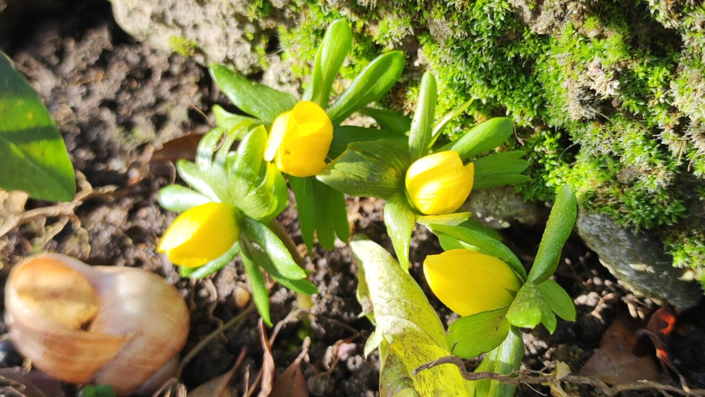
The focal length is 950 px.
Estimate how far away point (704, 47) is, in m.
0.174
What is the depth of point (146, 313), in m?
0.216
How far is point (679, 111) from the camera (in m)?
0.183
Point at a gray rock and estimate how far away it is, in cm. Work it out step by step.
Location: (637, 261)
Edge pixels: (578, 217), (696, 304)
Size in pixels = √((696 − 578)² + (304 − 217)²) = 147 px
Real size ≈ 3.2 cm
Distance = focal length × real size / size in pixels = 950 × 3.2 / 147 = 20.7 cm
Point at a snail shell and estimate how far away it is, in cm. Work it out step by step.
Location: (96, 322)
Edge pixels: (5, 297), (183, 345)
Size in pixels = √((183 − 5)² + (345 − 297)²) = 184 px
Real size ≈ 4.2 cm
Distance = focal length × real size / size in pixels = 950 × 4.2 / 184 = 21.7 cm
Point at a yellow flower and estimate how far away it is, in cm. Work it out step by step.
Location: (470, 280)
Edge pixels: (422, 269), (518, 290)
Size in pixels = √((518 − 422)² + (290 − 269)²) = 98 px
Real size ≈ 1.9 cm
Distance = focal length × real size / size in pixels = 950 × 1.9 / 98 = 18.4 cm
